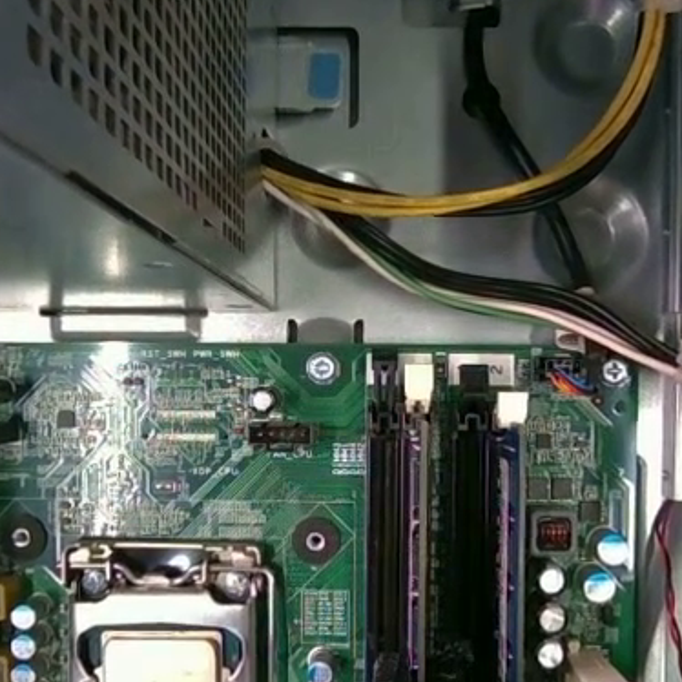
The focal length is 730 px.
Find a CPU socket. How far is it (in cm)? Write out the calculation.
Pixel: (175, 642)
Endpoints: (71, 671), (275, 661)
Size in pixels = √((275 − 71)² + (671 − 661)²) = 204 px
True size ≈ 5.0 cm
Depth = focal length × true size / size in pixels = 730 × 5.0 / 204 = 17.9 cm
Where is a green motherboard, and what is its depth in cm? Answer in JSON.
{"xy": [81, 560], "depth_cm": 17.9}
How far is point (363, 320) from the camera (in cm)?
18.9
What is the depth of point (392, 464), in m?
0.168
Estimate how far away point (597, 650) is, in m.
0.175
